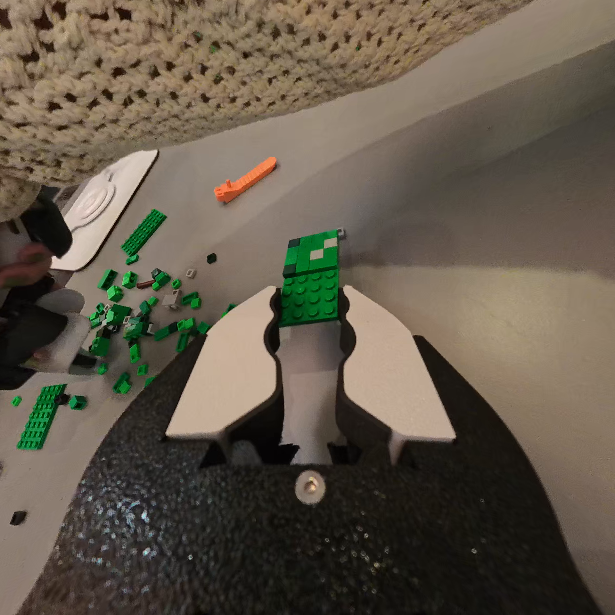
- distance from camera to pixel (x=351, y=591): 1.5 inches
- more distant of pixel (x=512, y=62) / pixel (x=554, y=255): pixel (x=512, y=62)
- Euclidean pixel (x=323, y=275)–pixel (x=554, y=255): 4.8 inches
